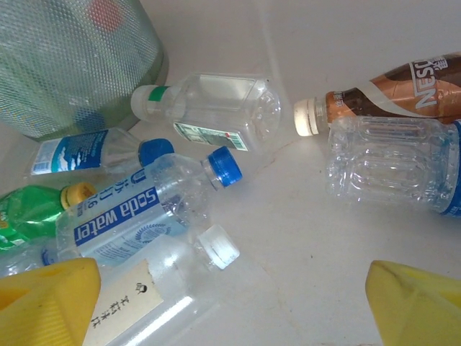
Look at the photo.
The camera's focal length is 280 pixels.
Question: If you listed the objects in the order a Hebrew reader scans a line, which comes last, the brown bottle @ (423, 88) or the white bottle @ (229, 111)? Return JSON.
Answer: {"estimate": "the white bottle"}

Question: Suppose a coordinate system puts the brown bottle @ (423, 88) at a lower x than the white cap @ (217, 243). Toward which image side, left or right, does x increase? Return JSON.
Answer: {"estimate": "left"}

